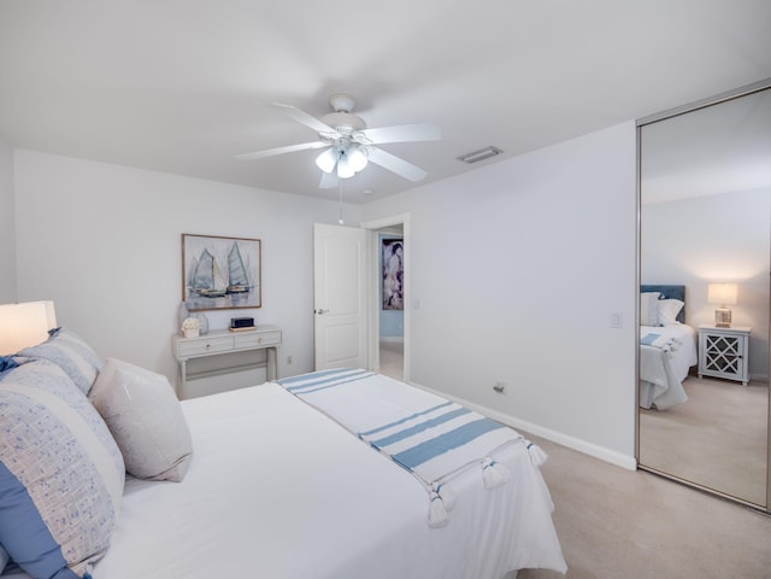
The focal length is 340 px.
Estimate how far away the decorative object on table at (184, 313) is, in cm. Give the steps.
Opposite edges: (182, 301), (179, 327)
Real size ~ 27.4 cm
Apparent size = sqrt((182 - 179)**2 + (327 - 301)**2) = 26 px
Depth = focal length * real size / apparent size = 340 * 27.4 / 26 = 358.3 cm
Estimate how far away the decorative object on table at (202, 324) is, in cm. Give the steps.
Opposite edges: (195, 312), (206, 333)
Real size ~ 25.0 cm
Apparent size = sqrt((206 - 195)**2 + (333 - 312)**2) = 24 px
Depth = focal length * real size / apparent size = 340 * 25.0 / 24 = 354.2 cm
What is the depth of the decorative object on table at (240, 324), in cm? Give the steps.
Opposite edges: (230, 324), (254, 322)
Real size ~ 26.6 cm
Apparent size = sqrt((254 - 230)**2 + (324 - 322)**2) = 24 px
Depth = focal length * real size / apparent size = 340 * 26.6 / 24 = 376.8 cm
